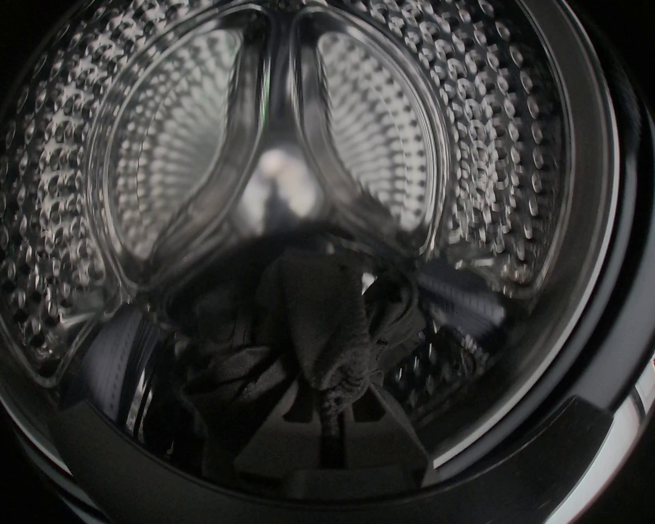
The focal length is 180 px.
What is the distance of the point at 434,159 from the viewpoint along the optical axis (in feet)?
0.771

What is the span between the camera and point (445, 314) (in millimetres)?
212

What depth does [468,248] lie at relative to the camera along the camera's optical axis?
8.76 inches

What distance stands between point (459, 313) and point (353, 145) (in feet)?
0.792

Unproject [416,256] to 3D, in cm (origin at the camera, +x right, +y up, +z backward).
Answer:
(15.4, 0.8, -28.5)

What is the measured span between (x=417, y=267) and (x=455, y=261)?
0.063 meters

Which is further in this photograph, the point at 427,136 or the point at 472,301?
the point at 427,136

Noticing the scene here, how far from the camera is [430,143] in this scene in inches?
8.80

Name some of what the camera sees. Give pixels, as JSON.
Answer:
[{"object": "drum", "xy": [490, 135]}, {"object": "dark garment", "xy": [314, 327]}]

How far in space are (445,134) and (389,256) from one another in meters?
0.205

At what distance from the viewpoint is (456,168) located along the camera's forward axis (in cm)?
20.9

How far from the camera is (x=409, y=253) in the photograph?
280 mm

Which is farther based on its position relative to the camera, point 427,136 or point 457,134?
point 427,136

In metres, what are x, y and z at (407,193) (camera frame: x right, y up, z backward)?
(0.124, 0.103, -0.247)

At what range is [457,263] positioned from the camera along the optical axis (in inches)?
9.40

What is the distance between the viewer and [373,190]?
21.5cm

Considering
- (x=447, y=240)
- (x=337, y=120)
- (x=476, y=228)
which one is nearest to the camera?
(x=337, y=120)

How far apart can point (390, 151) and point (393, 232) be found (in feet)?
0.381
